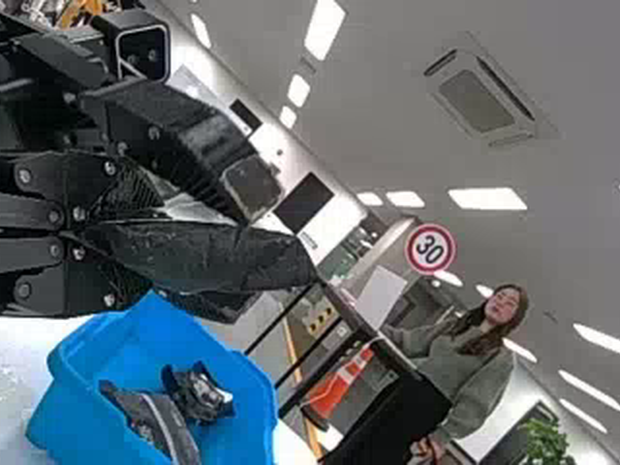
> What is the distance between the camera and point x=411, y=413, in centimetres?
184.5 centimetres.
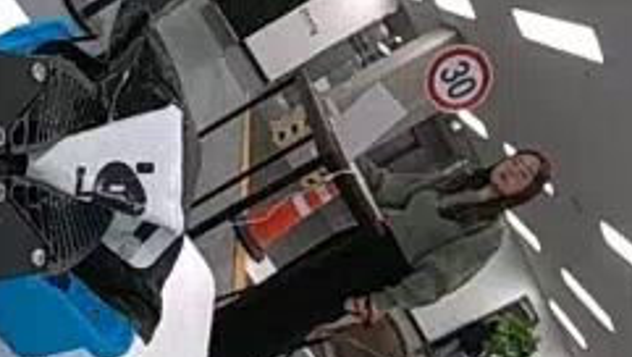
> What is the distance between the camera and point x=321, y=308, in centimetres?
206.2 centimetres.
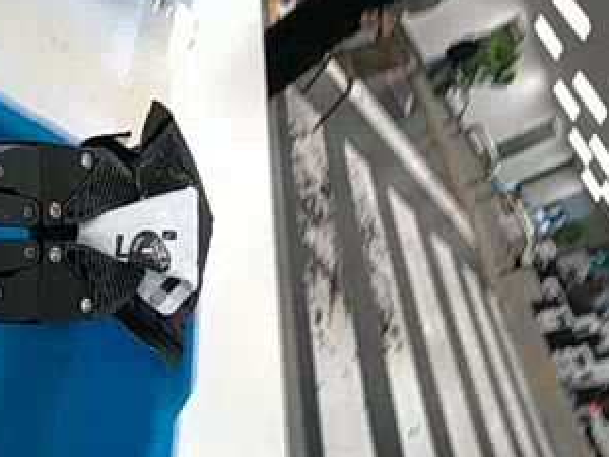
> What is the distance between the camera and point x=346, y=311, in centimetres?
225.0 centimetres.
